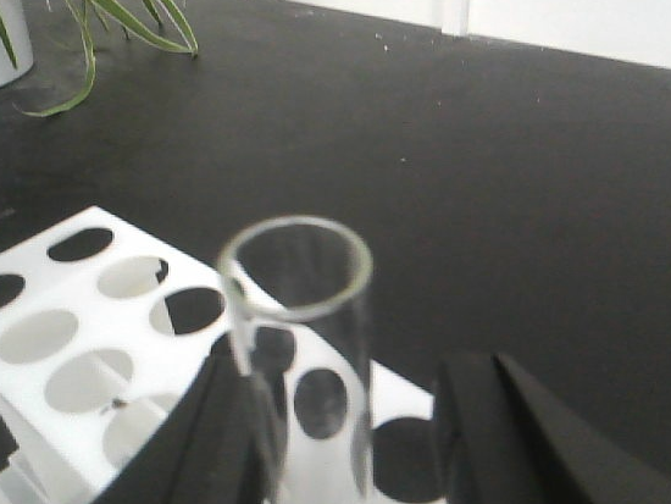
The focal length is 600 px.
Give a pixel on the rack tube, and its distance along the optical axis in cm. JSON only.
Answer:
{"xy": [295, 319], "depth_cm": 7.8}

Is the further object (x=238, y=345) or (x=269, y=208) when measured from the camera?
(x=269, y=208)

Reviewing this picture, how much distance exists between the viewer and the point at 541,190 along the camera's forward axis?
40.9 centimetres

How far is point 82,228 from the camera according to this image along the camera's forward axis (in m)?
0.231

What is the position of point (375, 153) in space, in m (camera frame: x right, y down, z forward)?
(0.031, -0.077, 0.464)

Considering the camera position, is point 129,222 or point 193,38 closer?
point 129,222

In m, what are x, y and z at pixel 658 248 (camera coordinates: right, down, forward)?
(0.192, -0.002, 0.355)

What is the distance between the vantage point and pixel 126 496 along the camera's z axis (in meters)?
0.075

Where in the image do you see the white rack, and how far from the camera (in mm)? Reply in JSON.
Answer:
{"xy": [53, 283], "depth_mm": 211}

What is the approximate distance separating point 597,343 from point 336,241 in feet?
0.799

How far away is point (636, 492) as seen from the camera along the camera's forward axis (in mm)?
70

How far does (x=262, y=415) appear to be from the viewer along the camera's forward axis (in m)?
0.089

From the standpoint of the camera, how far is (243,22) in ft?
2.414

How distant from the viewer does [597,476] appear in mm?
72

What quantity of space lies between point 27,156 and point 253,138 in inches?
7.03

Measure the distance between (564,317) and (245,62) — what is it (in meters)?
0.447

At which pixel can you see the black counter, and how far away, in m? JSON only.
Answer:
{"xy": [549, 183], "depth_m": 0.416}

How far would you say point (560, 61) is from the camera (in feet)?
1.911

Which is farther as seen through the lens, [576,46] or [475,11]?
[475,11]

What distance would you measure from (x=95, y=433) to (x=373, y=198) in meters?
0.280
